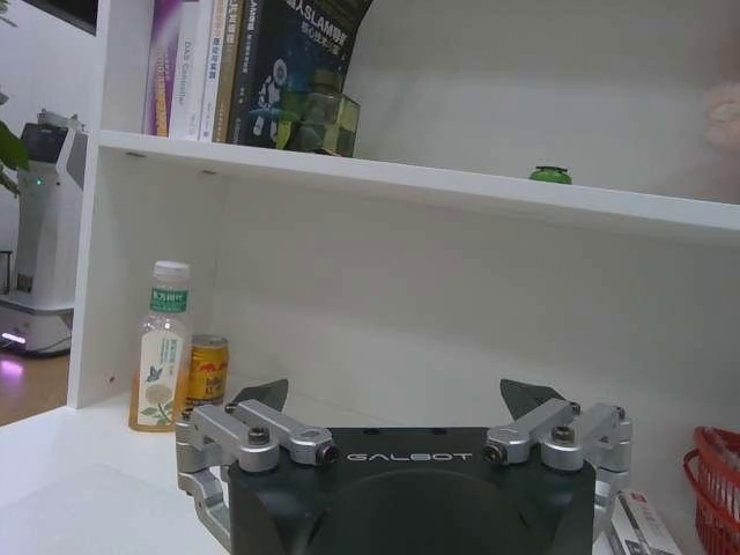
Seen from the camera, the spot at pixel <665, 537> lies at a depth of 460 mm.
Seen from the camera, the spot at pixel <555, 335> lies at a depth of 597 mm.
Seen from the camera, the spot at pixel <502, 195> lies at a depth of 381 mm.
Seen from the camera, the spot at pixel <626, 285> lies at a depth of 566 mm.
